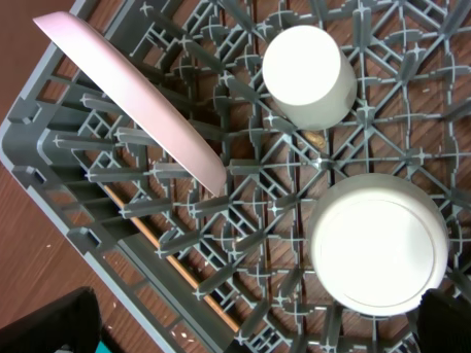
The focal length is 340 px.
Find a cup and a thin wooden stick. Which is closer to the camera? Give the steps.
Cup: at (309, 78), depth ~ 23.8 cm
Thin wooden stick: at (114, 197), depth ~ 40.7 cm
Compare the depths: 23.8 < 40.7
Closer to the camera: cup
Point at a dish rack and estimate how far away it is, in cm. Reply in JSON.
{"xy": [447, 127], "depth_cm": 30.4}
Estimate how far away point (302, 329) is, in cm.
35.1
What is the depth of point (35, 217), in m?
0.468
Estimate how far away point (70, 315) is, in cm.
8.1
